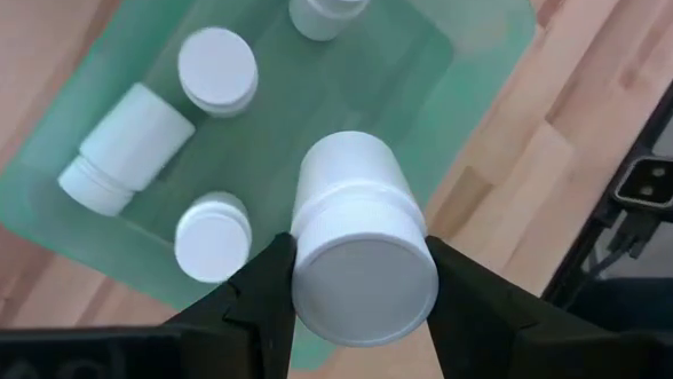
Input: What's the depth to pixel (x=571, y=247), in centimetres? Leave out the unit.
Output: 33.5
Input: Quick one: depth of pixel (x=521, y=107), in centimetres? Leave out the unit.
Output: 30.6
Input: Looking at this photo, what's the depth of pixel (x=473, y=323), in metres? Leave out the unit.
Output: 0.073
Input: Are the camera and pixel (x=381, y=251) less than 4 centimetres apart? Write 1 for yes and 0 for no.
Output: 0
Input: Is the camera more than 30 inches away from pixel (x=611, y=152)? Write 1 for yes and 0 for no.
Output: 0
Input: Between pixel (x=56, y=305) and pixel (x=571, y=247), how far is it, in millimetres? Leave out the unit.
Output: 405
